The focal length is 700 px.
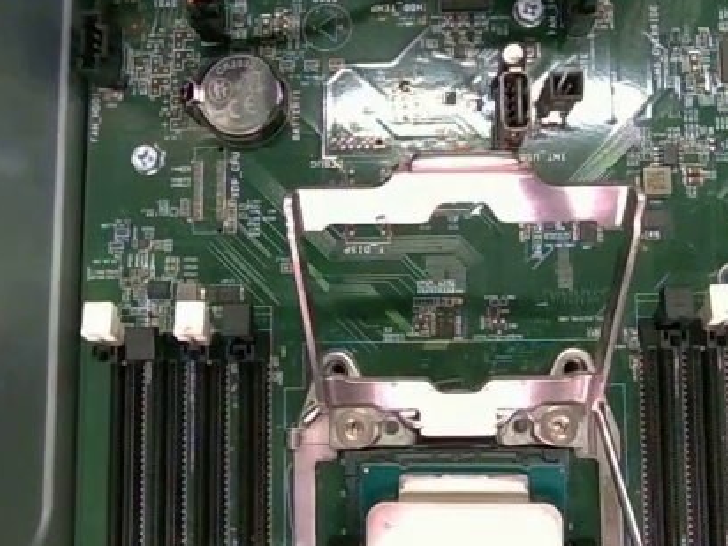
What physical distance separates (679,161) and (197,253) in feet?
0.389

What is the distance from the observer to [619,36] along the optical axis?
16.6cm

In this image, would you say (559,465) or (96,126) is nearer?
(559,465)

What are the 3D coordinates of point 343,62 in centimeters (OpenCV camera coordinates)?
(-0.5, -5.2, 17.2)

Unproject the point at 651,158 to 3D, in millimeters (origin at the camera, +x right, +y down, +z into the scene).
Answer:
(69, -28, 163)

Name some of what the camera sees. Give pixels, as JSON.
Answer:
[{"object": "thin silvery square-frame cpu cover", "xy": [458, 195]}]

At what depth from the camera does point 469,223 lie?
0.166 metres

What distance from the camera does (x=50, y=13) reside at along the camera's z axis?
16.7cm

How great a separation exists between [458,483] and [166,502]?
68 millimetres

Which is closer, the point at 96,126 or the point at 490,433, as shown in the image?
the point at 490,433

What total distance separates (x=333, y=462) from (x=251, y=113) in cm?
8.4

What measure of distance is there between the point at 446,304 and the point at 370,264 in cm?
2.1

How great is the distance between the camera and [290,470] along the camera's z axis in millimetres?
164

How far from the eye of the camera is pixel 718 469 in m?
0.153

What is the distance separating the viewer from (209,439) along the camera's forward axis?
166 mm

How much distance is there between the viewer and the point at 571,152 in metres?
0.165

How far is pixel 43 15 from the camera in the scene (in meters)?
0.164
